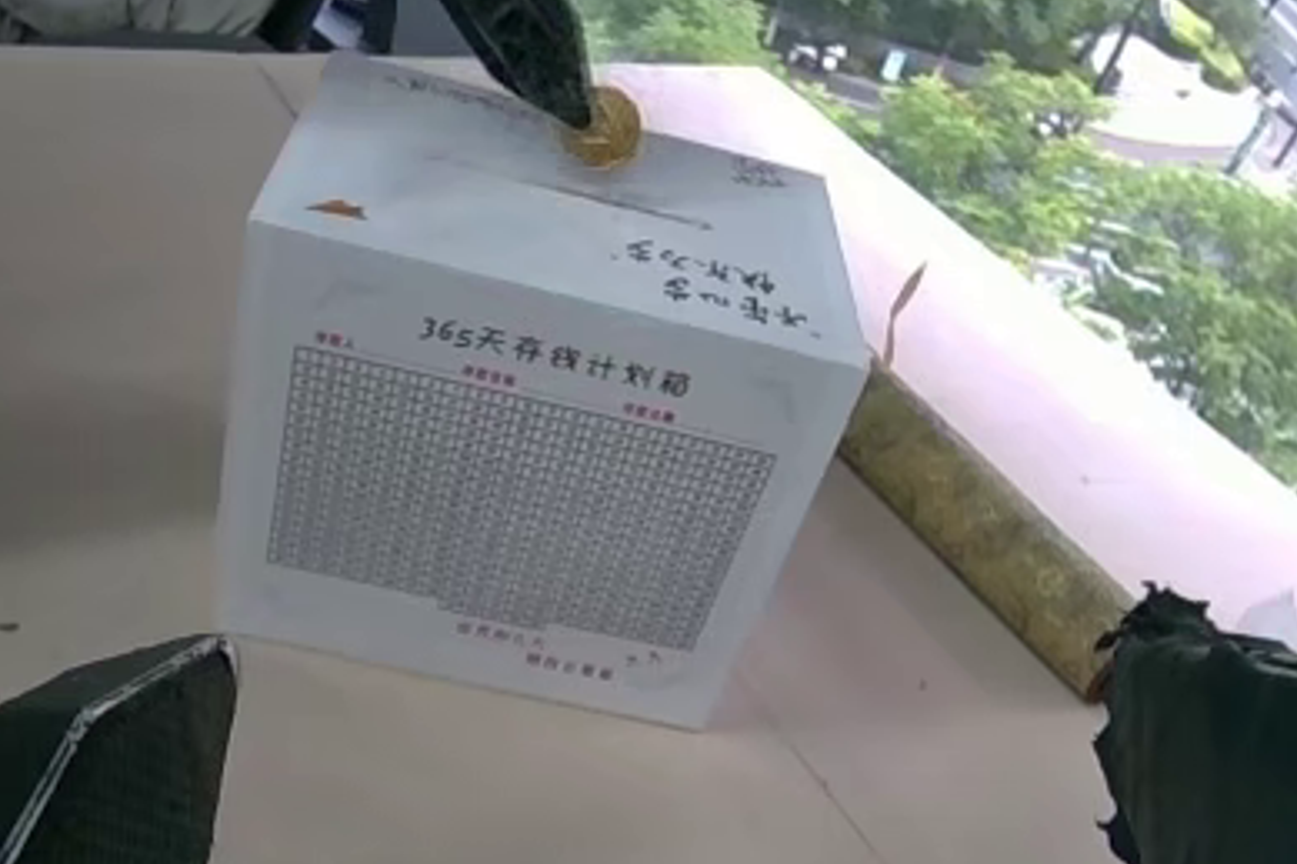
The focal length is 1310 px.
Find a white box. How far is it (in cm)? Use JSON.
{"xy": [545, 395], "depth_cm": 39.3}
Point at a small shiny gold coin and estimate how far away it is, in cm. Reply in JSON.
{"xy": [605, 145], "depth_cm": 44.5}
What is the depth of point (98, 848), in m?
0.077
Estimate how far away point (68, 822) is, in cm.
7.3
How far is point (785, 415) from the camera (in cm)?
39.9
